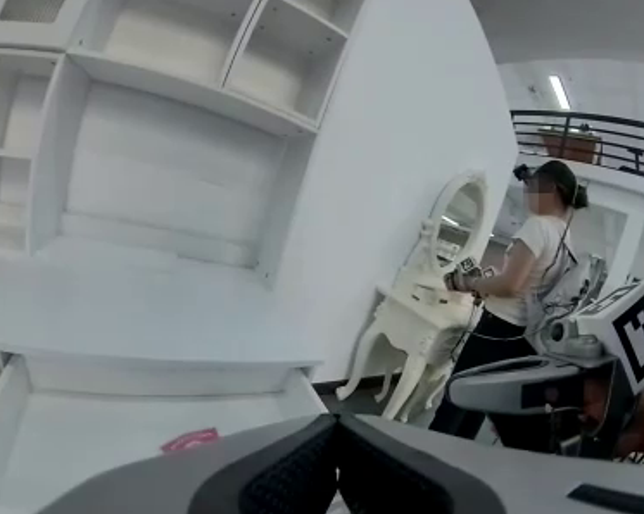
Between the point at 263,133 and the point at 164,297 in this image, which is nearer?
the point at 164,297

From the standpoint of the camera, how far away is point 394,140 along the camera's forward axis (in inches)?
46.45

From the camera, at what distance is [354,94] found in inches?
39.94

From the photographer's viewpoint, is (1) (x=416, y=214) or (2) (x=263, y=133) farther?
(1) (x=416, y=214)

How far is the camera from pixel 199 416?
418 millimetres

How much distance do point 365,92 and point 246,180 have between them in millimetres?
634

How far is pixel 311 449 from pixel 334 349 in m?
1.400

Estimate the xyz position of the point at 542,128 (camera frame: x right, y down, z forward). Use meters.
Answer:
(3.685, -2.300, 3.425)

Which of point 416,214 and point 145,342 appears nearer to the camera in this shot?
point 145,342

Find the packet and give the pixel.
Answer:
(189, 440)

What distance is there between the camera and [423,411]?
5.098 ft

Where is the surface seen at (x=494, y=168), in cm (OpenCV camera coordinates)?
(123.2, -67.1, 164.6)

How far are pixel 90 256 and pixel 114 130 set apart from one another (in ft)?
1.324

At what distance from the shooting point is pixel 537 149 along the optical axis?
3.641m

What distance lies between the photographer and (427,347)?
3.547ft

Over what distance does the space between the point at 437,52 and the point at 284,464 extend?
66.03 inches

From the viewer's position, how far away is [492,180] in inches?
66.05

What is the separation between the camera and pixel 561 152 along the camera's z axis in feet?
9.880
